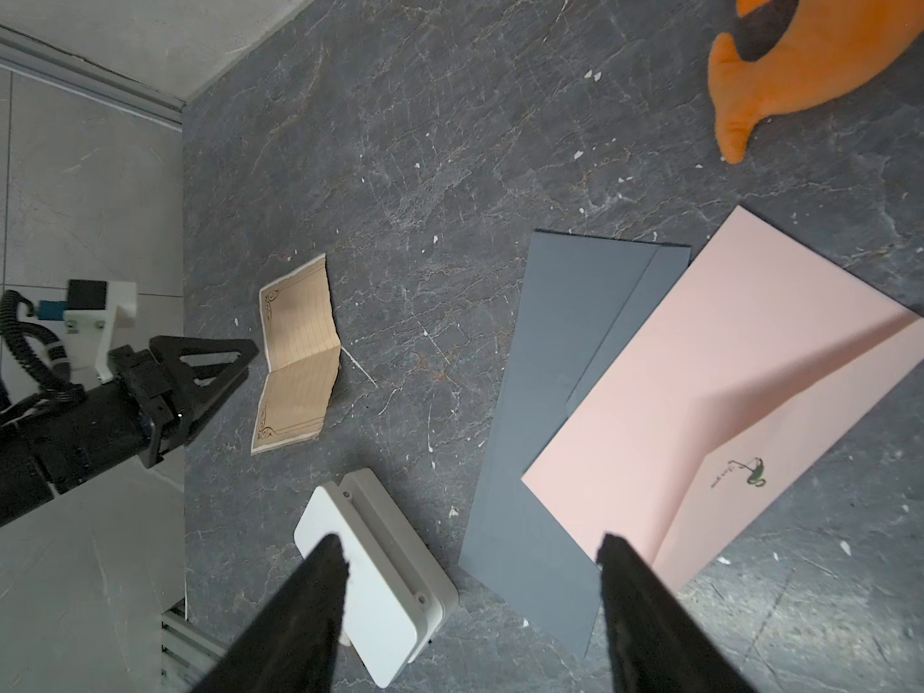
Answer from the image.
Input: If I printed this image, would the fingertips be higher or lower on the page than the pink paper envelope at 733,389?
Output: Lower.
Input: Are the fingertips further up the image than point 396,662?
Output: Yes.
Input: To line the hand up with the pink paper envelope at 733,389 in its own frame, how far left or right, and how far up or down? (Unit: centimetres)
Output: Right: 14.8 cm, down: 6.6 cm.
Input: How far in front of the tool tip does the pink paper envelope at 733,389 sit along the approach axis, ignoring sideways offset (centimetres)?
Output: Approximately 14.5 cm.
